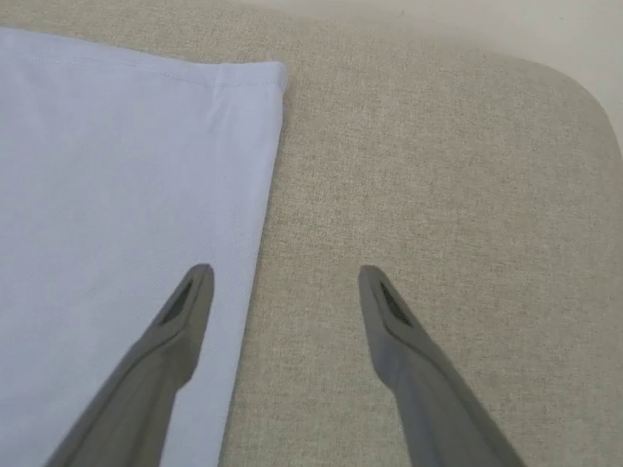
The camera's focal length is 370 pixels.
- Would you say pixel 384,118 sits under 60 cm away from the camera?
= Yep
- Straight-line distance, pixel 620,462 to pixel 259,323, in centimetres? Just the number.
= 24.1
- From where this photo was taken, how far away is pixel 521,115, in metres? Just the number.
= 0.298
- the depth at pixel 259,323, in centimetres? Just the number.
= 20.5
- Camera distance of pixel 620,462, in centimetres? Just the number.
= 23.1
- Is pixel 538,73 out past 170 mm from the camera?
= Yep
